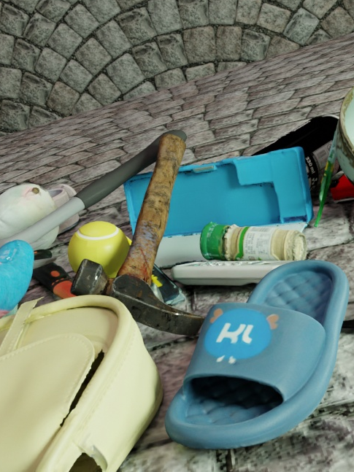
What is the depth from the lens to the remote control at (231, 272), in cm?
67.3
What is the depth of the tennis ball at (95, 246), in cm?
70.1
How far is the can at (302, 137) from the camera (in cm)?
87.4
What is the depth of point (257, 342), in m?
0.46
